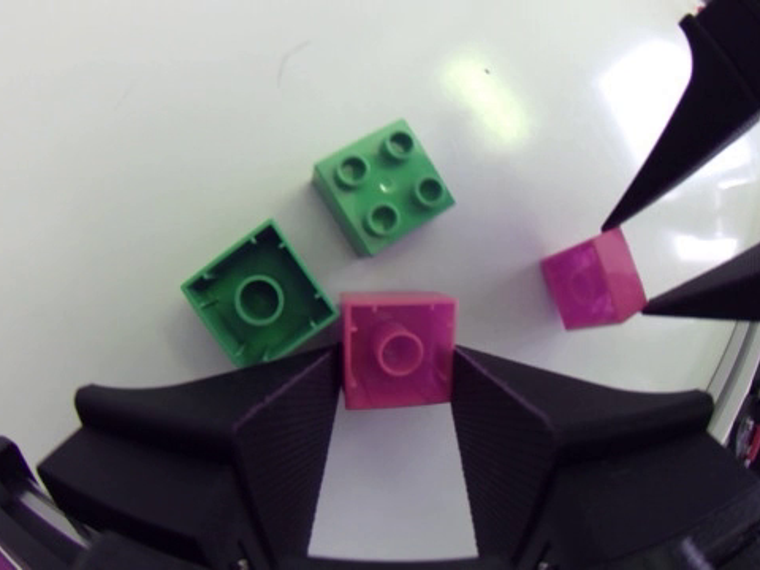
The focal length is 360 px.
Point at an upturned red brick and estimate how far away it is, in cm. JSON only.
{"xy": [399, 336], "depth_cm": 9.3}
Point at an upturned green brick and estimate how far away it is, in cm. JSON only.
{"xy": [260, 296], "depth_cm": 9.1}
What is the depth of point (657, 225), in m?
0.161
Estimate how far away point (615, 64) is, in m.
0.158
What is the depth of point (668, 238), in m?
0.164
